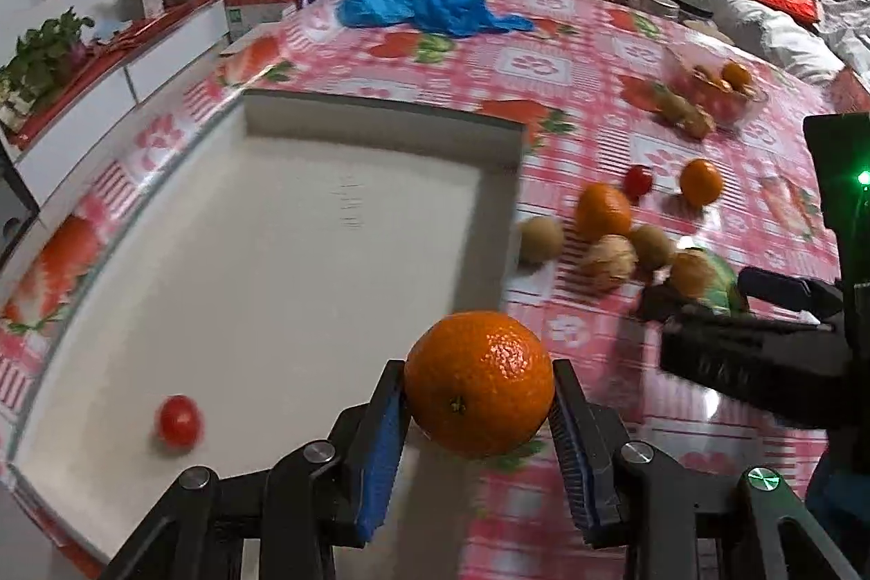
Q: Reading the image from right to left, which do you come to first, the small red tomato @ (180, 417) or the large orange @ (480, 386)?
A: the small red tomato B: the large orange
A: B
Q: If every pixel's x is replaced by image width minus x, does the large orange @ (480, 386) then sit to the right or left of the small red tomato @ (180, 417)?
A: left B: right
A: A
